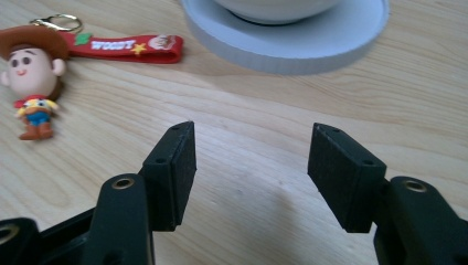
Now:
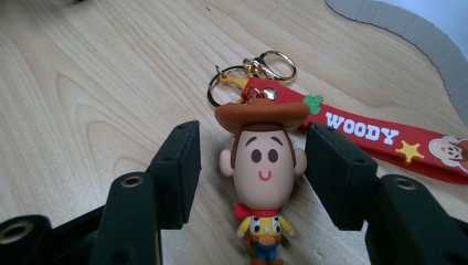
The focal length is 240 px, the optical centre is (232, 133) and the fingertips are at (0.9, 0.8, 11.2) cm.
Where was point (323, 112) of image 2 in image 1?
[90, 41]
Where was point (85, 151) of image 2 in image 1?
out of view
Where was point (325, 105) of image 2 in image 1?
[93, 38]
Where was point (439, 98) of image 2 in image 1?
[178, 22]
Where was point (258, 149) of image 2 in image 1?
[16, 59]
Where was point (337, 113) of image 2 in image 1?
[99, 40]
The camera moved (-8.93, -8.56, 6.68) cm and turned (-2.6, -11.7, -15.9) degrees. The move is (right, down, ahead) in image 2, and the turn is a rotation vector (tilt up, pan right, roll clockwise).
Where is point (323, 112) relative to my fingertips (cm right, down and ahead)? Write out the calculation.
Match in image 1: (90, 41)
Lens distortion: small
Without the rotation = (90, 41) rotated by (2.6, 11.7, 15.9) degrees = (176, 9)
Parallax in x = 176 - 323 = -147 px
Pixels from centre = 176 - 232 = -56 px
Depth = (focal length * move right - pixels from centre * move ahead) / parallax = (240 * (-8.93) - (-56) * 6.68) / (-147) = (-2143.2 - (-374.08)) / (-147) = -1769.12 / (-147) = 12.0 cm
Right of the camera = (x - centre x) * depth / focal length = (323 - 232) * 12.0 / 240 = 4.5 cm
Down from the camera = (y - centre y) * depth / focal length = (112 - 133) * 12.0 / 240 = -1.1 cm
Offset = (right, down, depth) - fingertips = (4.5, -1.1, 12.0) - (0.9, 0.8, 11.2) = (3.6, -1.9, 0.8) cm
Is that point where the fingertips would close? maybe
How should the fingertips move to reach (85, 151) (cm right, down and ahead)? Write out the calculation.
Match in image 1: out of view, so can't triangulate
Estimated depth: about 12.0 cm
Right of the camera = (x - centre x) * depth / focal length = (85 - 232) * 12.0 / 240 = -7.3 cm
Down from the camera = (y - centre y) * depth / focal length = (151 - 133) * 12.0 / 240 = 0.9 cm
Offset = (right, down, depth) - fingertips = (-7.3, 0.9, 12.0) - (0.9, 0.8, 11.2) = (-8.2, 0.1, 0.8) cm
Is that point where the fingertips would close? no
